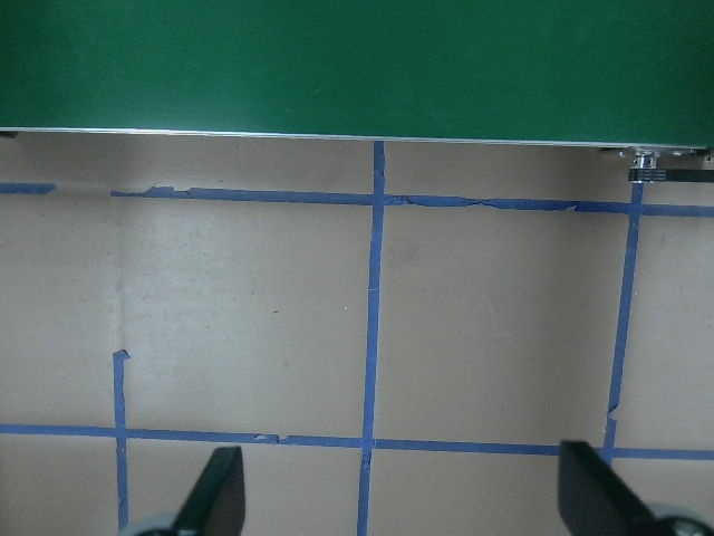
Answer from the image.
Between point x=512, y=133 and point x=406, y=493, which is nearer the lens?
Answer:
point x=512, y=133
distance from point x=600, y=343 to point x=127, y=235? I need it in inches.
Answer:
approximately 18.3 inches
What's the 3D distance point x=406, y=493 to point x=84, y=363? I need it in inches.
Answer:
approximately 13.6 inches
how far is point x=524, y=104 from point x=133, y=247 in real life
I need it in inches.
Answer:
approximately 14.6 inches
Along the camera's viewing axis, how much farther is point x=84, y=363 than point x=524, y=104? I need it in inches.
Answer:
approximately 4.4 inches
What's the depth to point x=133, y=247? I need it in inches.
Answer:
approximately 19.3 inches
